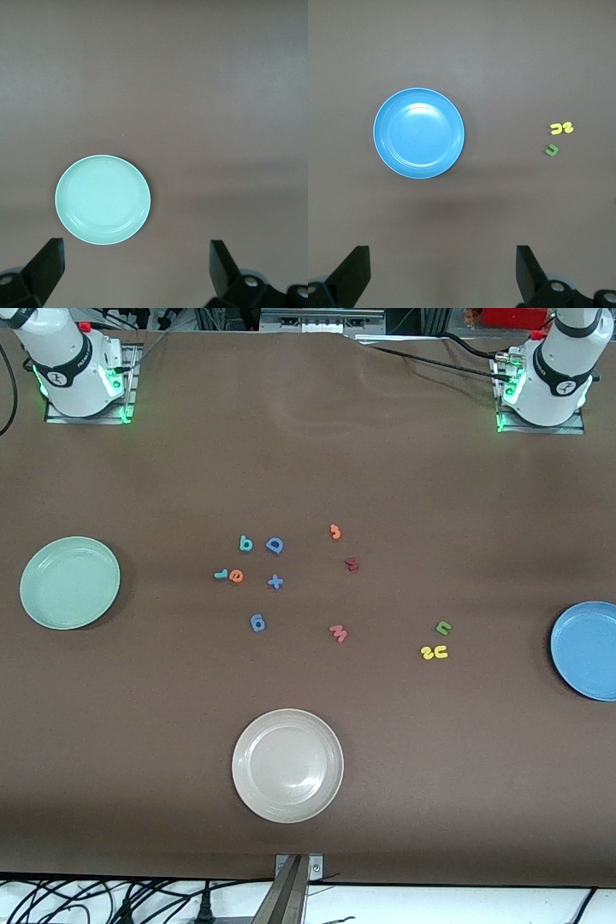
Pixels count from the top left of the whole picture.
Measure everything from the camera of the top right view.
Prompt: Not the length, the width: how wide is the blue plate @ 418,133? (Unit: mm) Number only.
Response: 198

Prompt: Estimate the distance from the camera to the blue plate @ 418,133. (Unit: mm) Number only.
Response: 556

